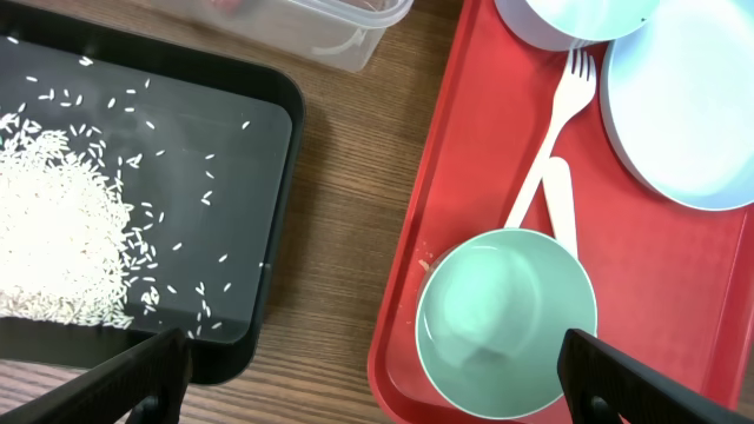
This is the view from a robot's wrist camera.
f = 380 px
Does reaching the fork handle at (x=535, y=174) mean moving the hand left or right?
To bring the tool in line with the fork handle at (x=535, y=174), nudge it right.

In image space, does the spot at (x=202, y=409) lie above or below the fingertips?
In the picture, the spot at (x=202, y=409) is below the fingertips.

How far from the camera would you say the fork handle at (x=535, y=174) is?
The fork handle at (x=535, y=174) is at a depth of 0.28 meters.

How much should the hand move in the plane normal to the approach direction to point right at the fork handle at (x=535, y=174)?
To line the gripper up with the fork handle at (x=535, y=174) in its own frame, it should move 0.12 meters to the right and 0.03 meters down.

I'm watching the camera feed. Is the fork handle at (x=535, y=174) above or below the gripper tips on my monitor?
In the camera image, the fork handle at (x=535, y=174) is above the gripper tips.

